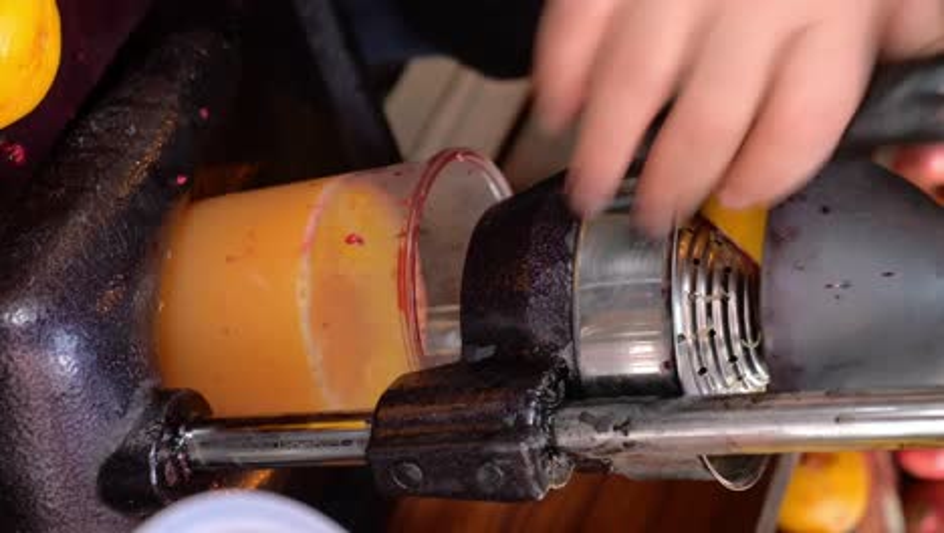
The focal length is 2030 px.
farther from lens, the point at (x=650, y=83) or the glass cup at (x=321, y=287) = glass cup at (x=321, y=287)
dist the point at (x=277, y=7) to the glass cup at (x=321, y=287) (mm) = 128
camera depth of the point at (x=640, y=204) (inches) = 22.2
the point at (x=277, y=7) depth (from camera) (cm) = 71.3
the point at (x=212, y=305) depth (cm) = 63.7
